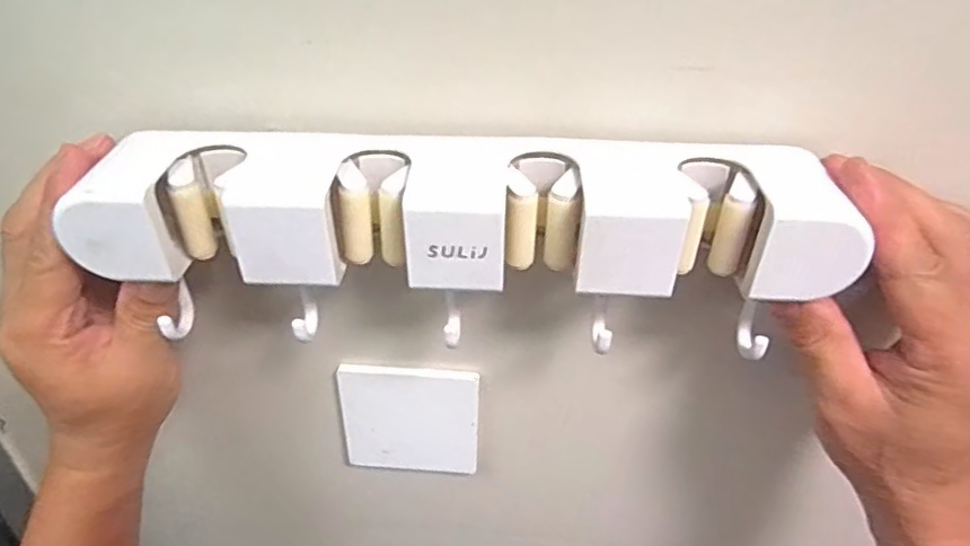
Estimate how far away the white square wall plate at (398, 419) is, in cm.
40.2
